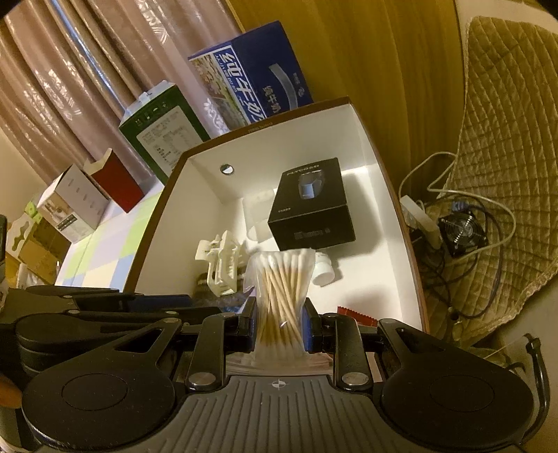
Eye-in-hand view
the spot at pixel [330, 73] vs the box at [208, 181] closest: box at [208, 181]
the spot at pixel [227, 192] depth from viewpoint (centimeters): 40.5
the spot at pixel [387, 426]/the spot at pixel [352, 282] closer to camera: spot at pixel [387, 426]
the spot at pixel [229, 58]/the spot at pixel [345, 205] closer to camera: spot at pixel [345, 205]
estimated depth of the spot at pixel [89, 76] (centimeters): 93.1
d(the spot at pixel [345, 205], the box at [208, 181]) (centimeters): 23.9
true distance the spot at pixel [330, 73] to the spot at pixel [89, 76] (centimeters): 135.6
